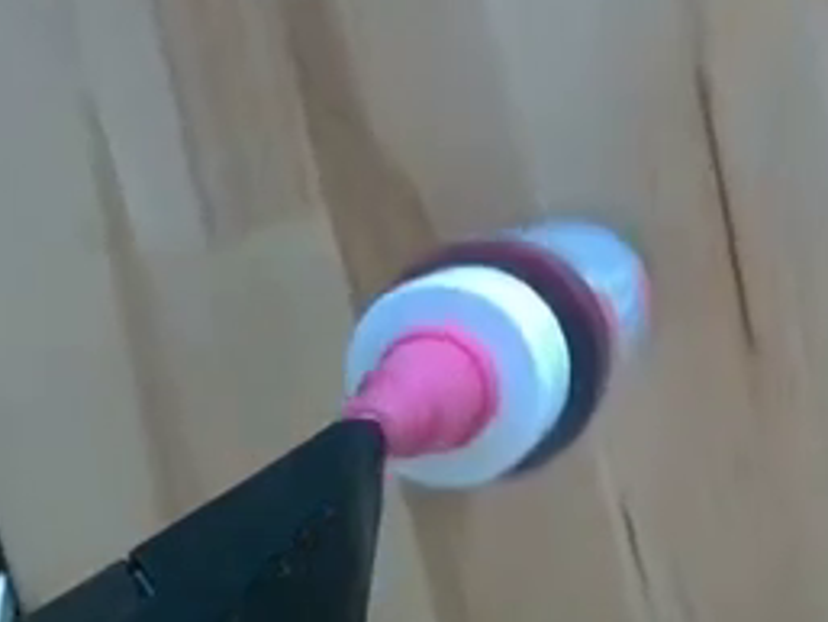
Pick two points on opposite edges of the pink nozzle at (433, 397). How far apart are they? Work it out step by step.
True span ≈ 1.4 cm
Edge pixels: (383, 354), (476, 434)
Span in the image = √((476 - 383)² + (434 - 354)²) = 123 px
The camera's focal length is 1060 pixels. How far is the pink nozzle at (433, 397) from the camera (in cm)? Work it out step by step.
Distance from the camera = focal length × true span / span in the image = 1060 × 1.4 / 123 = 12.1 cm
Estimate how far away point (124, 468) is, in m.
0.229
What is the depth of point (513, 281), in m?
0.135
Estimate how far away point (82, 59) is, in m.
0.214
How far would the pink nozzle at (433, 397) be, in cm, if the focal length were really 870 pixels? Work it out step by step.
Distance from the camera = focal length × true span / span in the image = 870 × 1.4 / 123 = 9.9 cm
